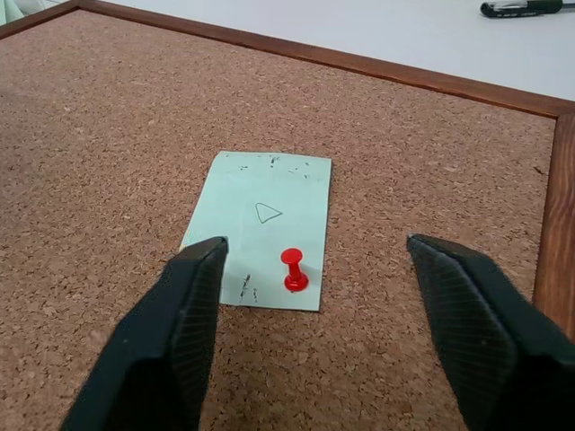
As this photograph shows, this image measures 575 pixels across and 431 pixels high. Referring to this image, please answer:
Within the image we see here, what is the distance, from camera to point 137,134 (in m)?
0.172

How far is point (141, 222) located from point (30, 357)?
0.054 meters

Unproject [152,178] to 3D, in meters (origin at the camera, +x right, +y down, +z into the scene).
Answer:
(-0.057, -0.015, 0.150)

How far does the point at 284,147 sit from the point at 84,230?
0.293 feet

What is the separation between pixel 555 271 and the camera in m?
0.114

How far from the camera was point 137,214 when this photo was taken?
136 mm

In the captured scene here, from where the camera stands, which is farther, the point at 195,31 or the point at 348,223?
the point at 195,31

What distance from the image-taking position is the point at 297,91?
196 millimetres

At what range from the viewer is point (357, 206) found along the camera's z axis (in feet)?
0.449

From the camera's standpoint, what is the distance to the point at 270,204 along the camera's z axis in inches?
5.40

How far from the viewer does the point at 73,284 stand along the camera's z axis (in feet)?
0.381

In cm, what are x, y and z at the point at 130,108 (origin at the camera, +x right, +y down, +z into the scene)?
(-8.2, -5.6, 18.8)

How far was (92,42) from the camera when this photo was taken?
24.7 centimetres

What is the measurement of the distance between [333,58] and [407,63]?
0.058 meters

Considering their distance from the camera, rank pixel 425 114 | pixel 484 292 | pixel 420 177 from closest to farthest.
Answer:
pixel 484 292 < pixel 420 177 < pixel 425 114

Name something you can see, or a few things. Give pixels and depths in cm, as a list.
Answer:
- pinned green note [260,228]: 13.0 cm

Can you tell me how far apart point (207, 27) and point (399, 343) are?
0.248 metres

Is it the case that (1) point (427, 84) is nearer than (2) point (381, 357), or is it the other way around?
(2) point (381, 357)
